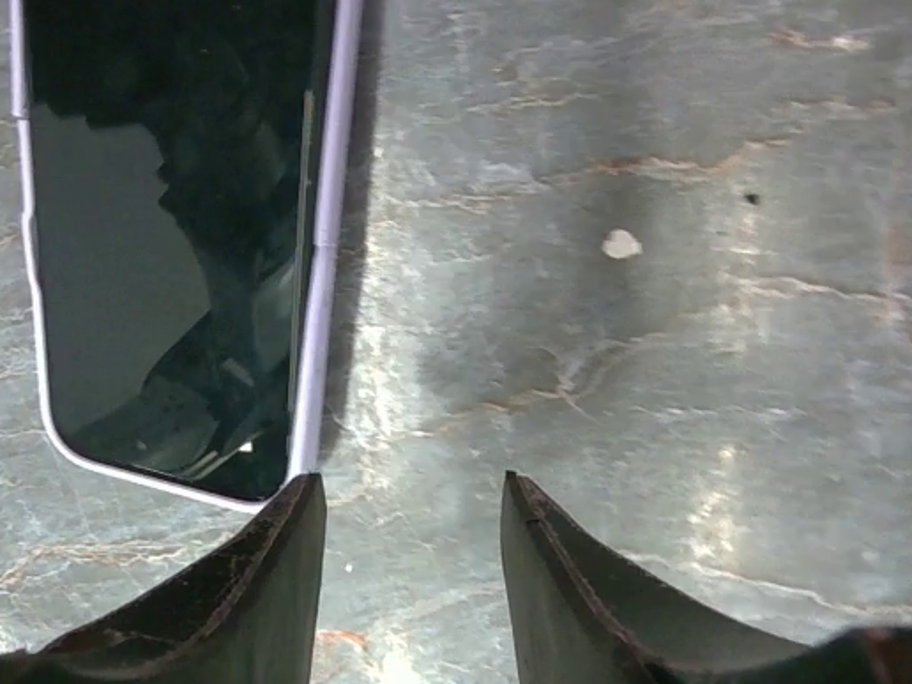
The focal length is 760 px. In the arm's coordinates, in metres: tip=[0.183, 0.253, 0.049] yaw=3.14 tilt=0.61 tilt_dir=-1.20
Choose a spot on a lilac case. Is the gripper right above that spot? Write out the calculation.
Lilac case: at (303, 407)
Going straight down, the gripper lands at: (455, 425)
Error right in the image ≈ -0.036 m
Error up in the image ≈ 0.004 m
Image right, in the arm's axes = (cos(yaw), sin(yaw)) = (cos(3.14), sin(3.14)) = (-1.000, 0.002)
Image up, in the arm's axes = (-sin(yaw), cos(yaw)) = (-0.002, -1.000)
Move = error right * image right + error up * image up = -0.036 * (-1.000, 0.002) + 0.004 * (-0.002, -1.000) = (0.036, -0.004) m
Target = tip + move = (0.183, 0.253) + (0.036, -0.004) = (0.219, 0.249) m
Distance to move = sqrt(0.036^2 + (-0.004)^2) = 0.036 m
Lined up (within 0.02 m)? 0.036 >= 0.02, so no
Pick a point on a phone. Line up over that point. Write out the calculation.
Phone: at (184, 75)
Going straight down, the gripper lands at: (455, 425)
Error right in the image ≈ -0.057 m
Error up in the image ≈ 0.080 m
Image right, in the arm's axes = (cos(yaw), sin(yaw)) = (cos(3.14), sin(3.14)) = (-1.000, 0.002)
Image up, in the arm's axes = (-sin(yaw), cos(yaw)) = (-0.002, -1.000)
Move = error right * image right + error up * image up = -0.057 * (-1.000, 0.002) + 0.080 * (-0.002, -1.000) = (0.057, -0.080) m
Target = tip + move = (0.183, 0.253) + (0.057, -0.080) = (0.240, 0.173) m
Distance to move = sqrt(0.057^2 + (-0.080)^2) = 0.098 m
Already lined up (within 0.02 m)? 0.098 >= 0.02, so no
